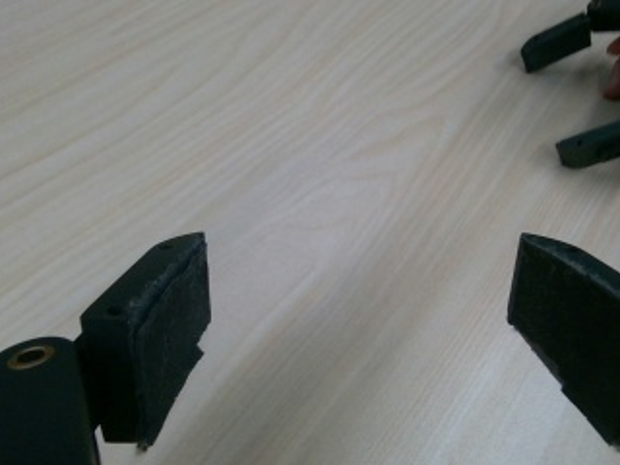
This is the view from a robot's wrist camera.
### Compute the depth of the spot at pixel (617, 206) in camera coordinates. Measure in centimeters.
Maybe 23.7 cm.

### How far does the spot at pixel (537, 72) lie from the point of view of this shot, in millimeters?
Approximately 290 mm.

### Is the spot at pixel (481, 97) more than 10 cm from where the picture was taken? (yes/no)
Yes

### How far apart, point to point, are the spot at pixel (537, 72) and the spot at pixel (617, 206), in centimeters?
Around 11.2 cm, point to point.

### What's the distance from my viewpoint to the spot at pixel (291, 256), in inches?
Approximately 7.9 in.

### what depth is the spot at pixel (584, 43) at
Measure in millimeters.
Its depth is about 267 mm.

